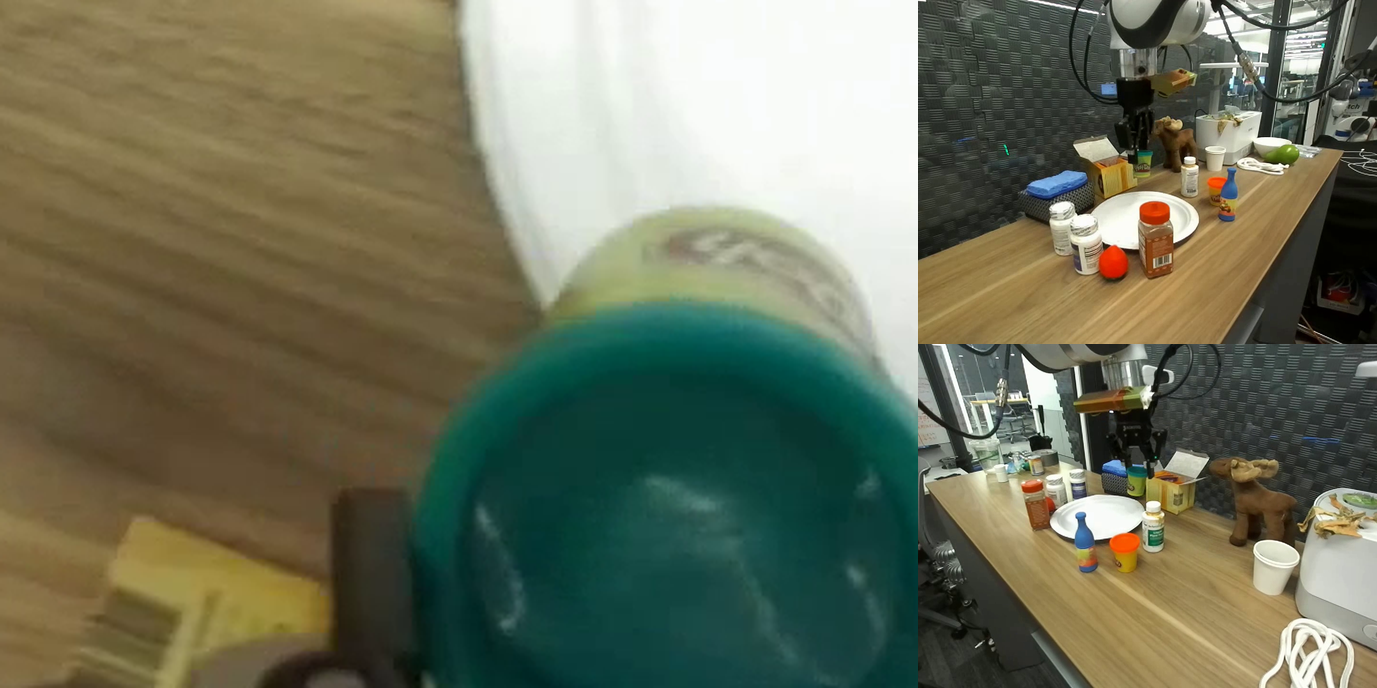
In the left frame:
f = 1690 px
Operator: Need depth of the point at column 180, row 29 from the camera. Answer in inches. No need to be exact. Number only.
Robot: 10
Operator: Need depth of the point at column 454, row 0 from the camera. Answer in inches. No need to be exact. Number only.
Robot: 10
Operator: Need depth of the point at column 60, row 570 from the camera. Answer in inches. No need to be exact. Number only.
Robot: 11
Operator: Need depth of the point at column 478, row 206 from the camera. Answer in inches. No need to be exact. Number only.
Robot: 10
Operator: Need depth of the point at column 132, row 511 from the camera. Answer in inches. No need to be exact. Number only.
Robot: 11
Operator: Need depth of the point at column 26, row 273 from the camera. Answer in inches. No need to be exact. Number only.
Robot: 11
